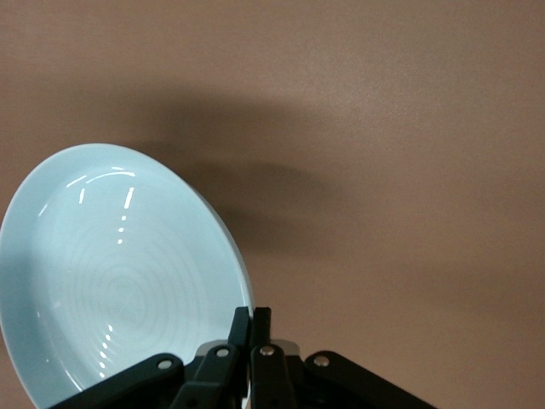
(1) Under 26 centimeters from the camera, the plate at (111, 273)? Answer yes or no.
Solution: Yes
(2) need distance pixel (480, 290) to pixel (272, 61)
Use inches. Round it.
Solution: Around 10 inches
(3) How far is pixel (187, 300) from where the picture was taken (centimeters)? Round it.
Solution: Around 16 centimeters
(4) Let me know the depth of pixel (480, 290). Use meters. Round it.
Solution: Around 0.27 meters
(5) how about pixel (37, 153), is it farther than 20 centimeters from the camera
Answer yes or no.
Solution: Yes
